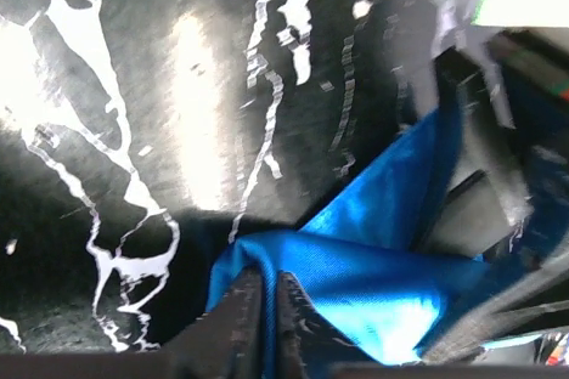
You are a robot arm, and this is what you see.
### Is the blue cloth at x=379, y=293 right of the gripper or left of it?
right

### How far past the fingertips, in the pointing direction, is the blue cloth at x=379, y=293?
7 millimetres

